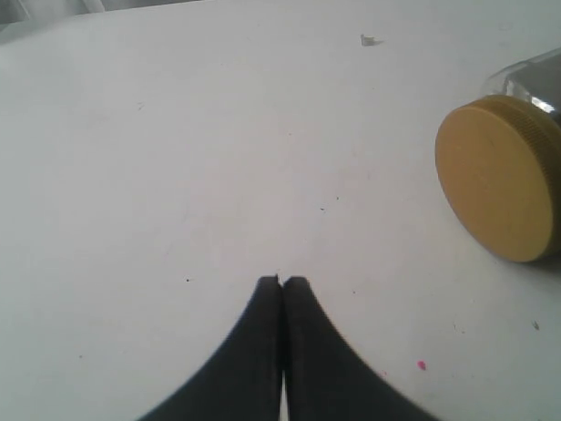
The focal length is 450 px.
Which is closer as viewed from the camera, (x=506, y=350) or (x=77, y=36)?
(x=506, y=350)

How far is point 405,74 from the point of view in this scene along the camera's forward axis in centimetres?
43.6

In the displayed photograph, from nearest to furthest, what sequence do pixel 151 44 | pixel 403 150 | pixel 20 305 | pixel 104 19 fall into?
pixel 20 305 < pixel 403 150 < pixel 151 44 < pixel 104 19

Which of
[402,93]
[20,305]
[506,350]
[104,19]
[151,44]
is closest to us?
[506,350]

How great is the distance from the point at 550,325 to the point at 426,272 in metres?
0.066

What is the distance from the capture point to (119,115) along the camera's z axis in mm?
460

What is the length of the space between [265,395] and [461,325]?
0.671 feet

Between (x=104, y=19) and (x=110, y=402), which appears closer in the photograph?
(x=110, y=402)

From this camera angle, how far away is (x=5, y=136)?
0.460 meters

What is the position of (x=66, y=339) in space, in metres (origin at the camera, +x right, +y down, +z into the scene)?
(-0.127, 0.076, 0.271)

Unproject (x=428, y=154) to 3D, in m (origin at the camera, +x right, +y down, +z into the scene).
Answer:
(0.114, -0.043, 0.346)

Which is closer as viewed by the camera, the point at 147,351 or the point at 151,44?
the point at 147,351

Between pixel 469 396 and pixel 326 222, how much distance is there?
0.133m

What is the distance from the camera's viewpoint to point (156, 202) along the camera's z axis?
34.9 centimetres

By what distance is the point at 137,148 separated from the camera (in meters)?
0.408

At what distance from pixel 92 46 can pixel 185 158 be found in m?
0.340

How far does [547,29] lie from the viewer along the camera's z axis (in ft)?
1.511

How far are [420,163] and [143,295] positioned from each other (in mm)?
219

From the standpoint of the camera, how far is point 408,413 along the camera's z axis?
6.3 cm

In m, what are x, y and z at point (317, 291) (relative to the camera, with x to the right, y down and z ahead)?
(0.022, 0.048, 0.271)

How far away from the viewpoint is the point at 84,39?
2.103 feet

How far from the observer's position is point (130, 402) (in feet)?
0.781

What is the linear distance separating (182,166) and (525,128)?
26.0cm
